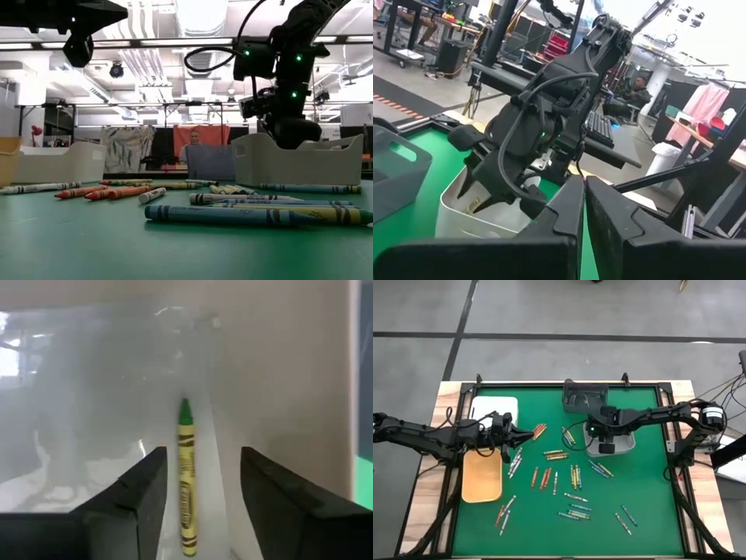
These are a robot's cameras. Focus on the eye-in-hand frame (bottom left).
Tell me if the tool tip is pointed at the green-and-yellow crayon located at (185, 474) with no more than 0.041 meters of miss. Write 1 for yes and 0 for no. 1
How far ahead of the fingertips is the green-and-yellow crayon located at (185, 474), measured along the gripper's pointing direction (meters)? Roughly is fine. 0.02 meters along the approach axis.
